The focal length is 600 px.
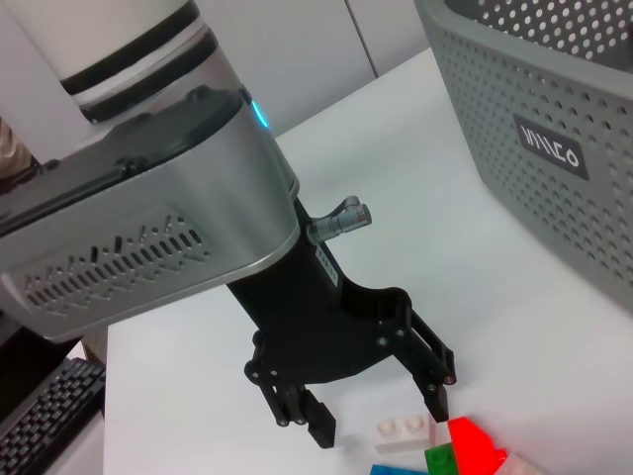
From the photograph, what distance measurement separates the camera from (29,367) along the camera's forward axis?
2.428ft

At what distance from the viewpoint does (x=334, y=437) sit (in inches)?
13.02

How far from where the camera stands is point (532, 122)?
0.293 m

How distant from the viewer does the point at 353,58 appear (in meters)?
0.711

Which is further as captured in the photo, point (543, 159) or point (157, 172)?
point (543, 159)

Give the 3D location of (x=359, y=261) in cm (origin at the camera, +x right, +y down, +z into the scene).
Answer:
(2.8, 1.6, 45.9)

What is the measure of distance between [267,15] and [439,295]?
0.414 m

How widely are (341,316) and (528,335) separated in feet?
0.466

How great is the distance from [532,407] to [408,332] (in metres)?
0.092

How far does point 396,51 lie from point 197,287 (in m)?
0.591

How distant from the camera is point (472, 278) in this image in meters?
0.394

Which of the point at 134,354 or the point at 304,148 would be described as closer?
the point at 134,354

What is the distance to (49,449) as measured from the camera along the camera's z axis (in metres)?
0.754

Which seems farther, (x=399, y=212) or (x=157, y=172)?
(x=399, y=212)

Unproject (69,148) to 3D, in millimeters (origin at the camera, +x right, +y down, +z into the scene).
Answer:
(-287, -105, 687)

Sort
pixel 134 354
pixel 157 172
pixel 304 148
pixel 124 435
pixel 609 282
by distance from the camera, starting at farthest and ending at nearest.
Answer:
pixel 304 148 → pixel 134 354 → pixel 124 435 → pixel 609 282 → pixel 157 172

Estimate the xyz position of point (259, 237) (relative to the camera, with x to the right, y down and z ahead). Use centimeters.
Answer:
(-2.0, -0.1, 18.8)

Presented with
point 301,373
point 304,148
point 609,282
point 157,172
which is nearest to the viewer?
point 157,172

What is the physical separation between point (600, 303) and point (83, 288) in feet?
0.888

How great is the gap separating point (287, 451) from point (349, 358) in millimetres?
120

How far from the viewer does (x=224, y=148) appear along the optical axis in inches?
6.82

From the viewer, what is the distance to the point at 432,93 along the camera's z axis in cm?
60.9

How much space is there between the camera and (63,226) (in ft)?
0.608
